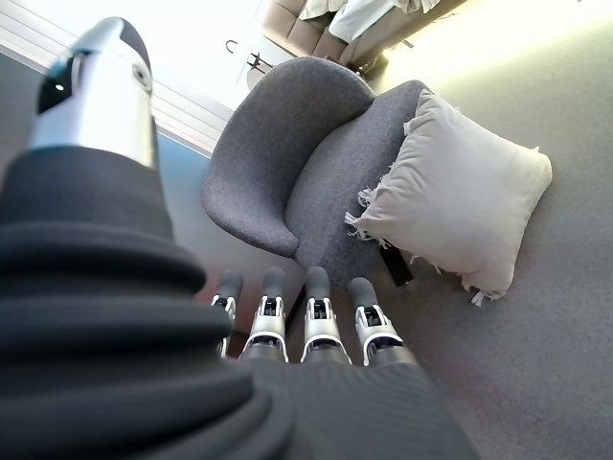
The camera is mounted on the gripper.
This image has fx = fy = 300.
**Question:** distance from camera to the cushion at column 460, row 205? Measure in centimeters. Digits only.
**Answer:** 69.3

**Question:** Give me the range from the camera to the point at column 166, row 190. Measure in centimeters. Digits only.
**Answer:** 135.4

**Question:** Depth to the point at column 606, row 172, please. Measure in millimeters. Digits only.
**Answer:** 661

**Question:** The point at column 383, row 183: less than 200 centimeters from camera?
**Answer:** yes

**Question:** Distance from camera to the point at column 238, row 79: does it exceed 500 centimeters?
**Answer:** no

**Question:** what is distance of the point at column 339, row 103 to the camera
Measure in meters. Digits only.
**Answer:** 1.044

